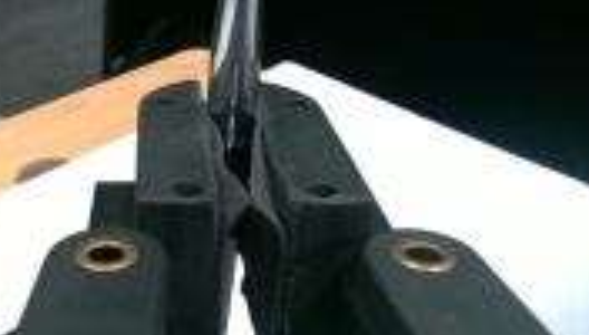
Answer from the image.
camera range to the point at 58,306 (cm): 6
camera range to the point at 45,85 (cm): 189
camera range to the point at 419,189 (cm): 50
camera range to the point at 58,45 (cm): 212
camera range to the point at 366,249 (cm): 8
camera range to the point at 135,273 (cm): 7
